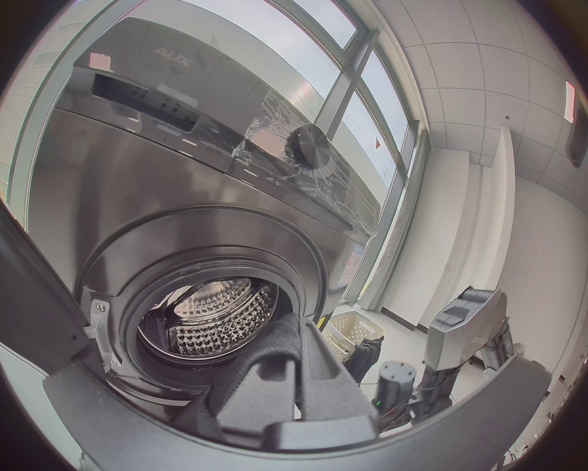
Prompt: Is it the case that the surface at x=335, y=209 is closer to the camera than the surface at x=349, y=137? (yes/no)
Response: yes

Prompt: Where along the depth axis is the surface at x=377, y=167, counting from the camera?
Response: around 153.7 cm

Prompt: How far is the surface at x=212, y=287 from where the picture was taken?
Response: around 49.5 cm

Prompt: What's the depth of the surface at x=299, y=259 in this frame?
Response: around 26.0 cm

